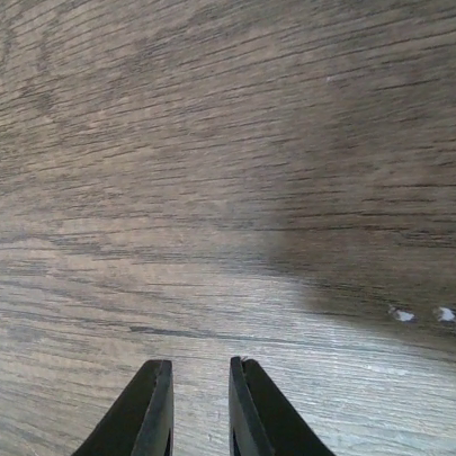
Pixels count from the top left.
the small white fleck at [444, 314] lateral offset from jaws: Right: 0.050 metres
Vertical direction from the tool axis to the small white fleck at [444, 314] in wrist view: Up
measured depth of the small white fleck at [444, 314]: 0.090 metres
